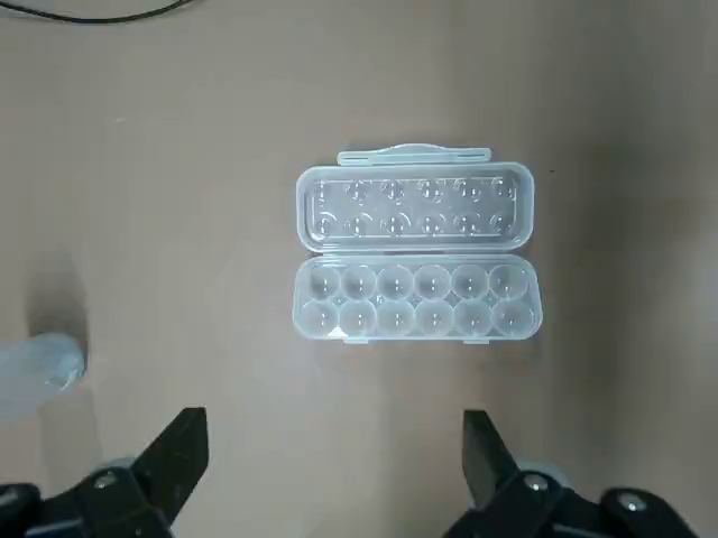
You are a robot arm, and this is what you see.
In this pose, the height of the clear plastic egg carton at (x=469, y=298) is 3.3 centimetres.
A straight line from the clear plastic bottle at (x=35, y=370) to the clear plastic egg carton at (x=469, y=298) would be 56.5 centimetres long.
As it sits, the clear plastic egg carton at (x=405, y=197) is 2.1 centimetres tall.
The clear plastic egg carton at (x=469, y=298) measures 11.0 centimetres across.
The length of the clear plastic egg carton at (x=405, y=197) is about 30.3 centimetres.
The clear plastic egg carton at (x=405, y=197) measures 13.5 centimetres across.
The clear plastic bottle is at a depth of 55.2 centimetres.
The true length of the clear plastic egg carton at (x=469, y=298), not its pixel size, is 31.8 centimetres.
